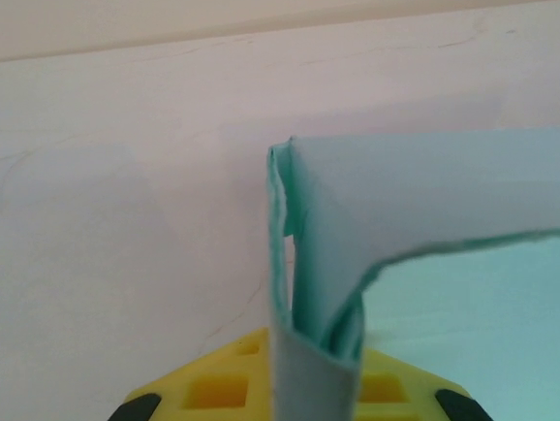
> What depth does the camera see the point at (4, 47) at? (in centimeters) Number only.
41
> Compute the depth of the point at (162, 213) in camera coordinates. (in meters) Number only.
0.27
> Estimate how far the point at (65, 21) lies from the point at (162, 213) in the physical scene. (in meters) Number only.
0.27
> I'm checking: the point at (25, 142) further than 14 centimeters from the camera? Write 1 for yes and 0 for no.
1
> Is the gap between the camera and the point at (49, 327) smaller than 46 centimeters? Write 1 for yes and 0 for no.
1
